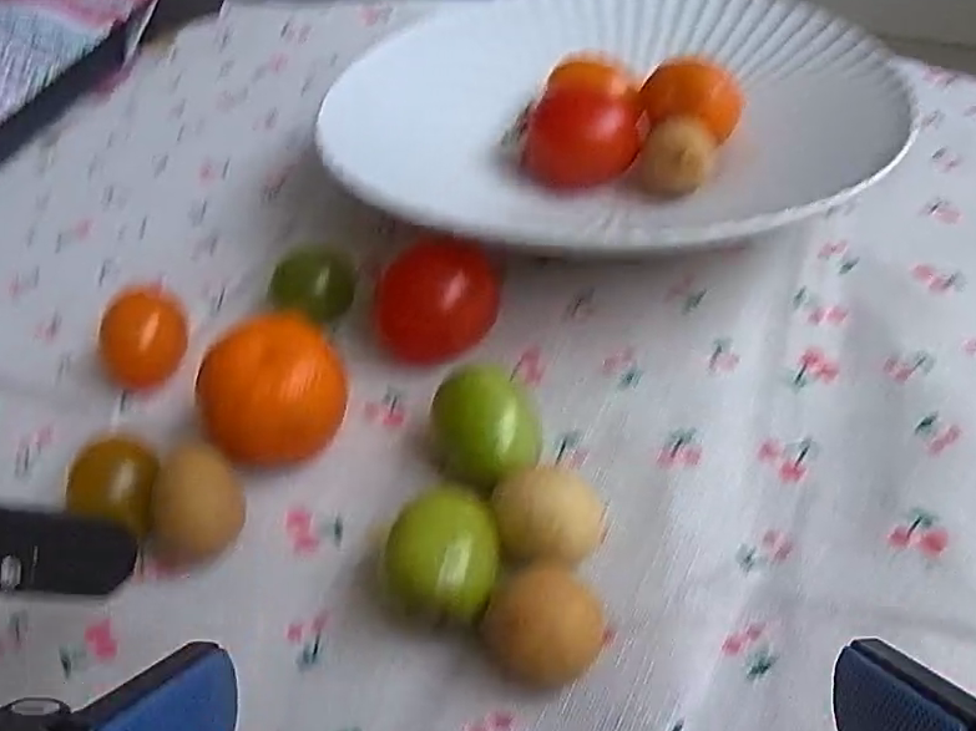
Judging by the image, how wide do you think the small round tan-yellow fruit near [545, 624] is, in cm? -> 2.5 cm.
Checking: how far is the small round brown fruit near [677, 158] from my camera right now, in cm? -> 29.7 cm.
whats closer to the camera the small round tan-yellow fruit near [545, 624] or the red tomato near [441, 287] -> The small round tan-yellow fruit.
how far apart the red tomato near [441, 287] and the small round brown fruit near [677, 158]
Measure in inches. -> 3.8 in.
